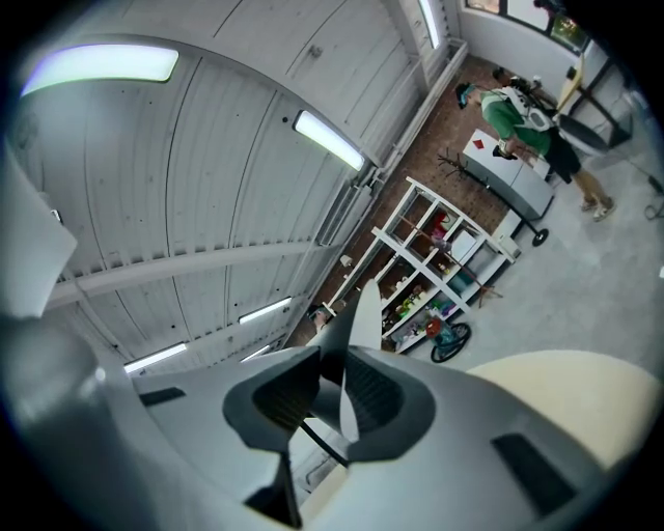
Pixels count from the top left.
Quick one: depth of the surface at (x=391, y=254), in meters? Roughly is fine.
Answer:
Looks like 2.7 metres.
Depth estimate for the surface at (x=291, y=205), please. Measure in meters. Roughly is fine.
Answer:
The surface at (x=291, y=205) sits about 2.1 metres away.
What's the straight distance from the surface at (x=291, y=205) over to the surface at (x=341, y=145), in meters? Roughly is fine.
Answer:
Around 1.0 metres.
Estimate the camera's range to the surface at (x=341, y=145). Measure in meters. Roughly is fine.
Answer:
About 1.4 metres.
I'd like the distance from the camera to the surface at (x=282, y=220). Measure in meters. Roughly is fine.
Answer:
About 2.1 metres.
